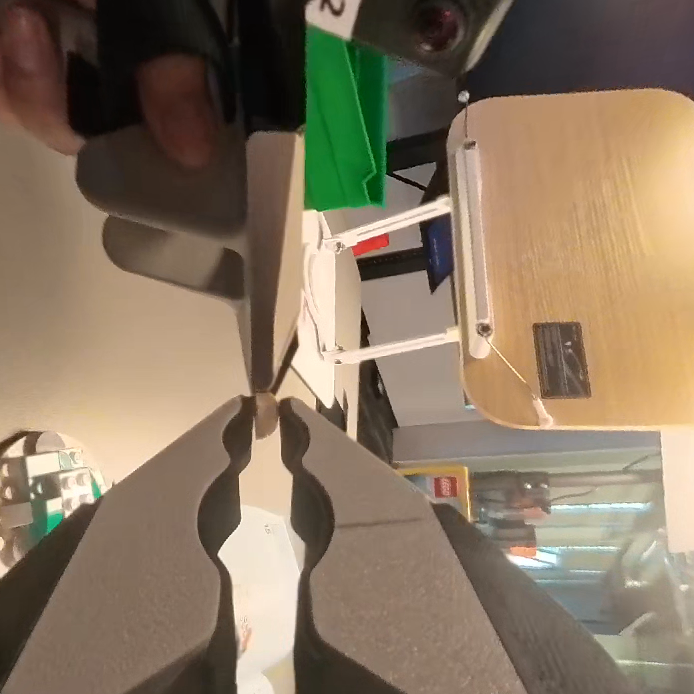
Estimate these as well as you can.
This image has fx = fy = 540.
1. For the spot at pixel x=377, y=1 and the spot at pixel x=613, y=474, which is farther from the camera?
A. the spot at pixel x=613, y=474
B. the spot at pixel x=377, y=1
A
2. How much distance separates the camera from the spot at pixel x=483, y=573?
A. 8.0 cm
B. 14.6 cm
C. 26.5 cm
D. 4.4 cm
A
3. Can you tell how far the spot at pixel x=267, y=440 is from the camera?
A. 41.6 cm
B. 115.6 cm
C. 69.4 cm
A
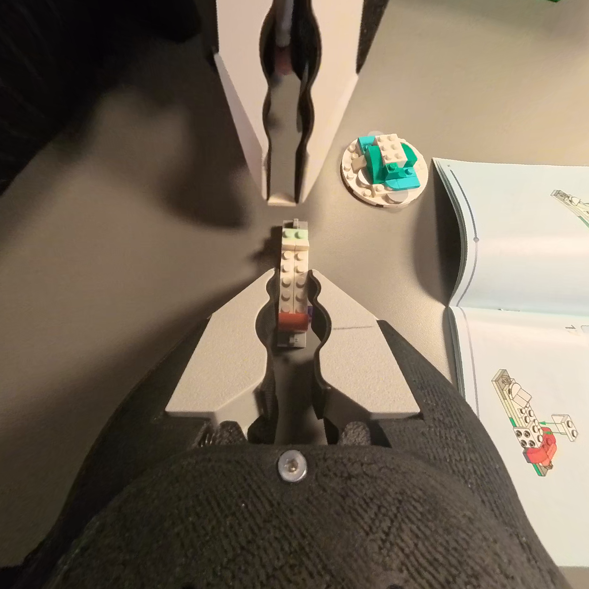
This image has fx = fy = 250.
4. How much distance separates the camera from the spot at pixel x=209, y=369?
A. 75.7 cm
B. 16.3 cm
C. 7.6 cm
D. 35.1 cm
C
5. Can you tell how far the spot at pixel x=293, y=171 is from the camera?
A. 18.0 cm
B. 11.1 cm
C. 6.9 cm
A
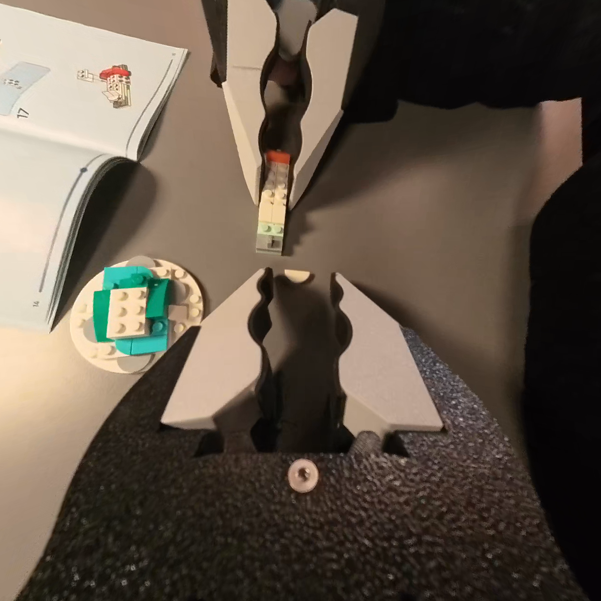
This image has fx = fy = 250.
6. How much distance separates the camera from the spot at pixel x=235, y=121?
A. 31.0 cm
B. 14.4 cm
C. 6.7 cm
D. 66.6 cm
B
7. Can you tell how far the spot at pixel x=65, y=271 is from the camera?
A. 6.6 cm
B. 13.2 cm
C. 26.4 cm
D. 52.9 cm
B
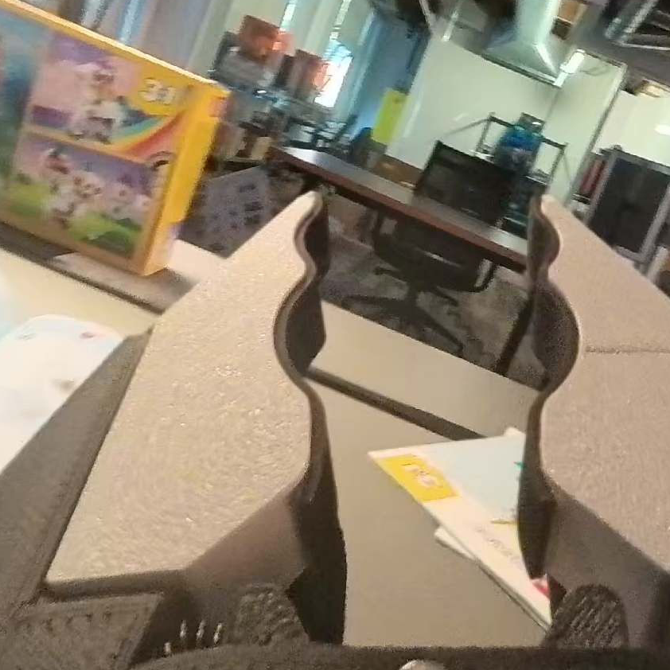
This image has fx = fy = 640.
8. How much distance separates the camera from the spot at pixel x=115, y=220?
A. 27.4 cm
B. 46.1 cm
B
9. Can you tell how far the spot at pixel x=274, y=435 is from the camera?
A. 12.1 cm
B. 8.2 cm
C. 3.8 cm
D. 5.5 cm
B
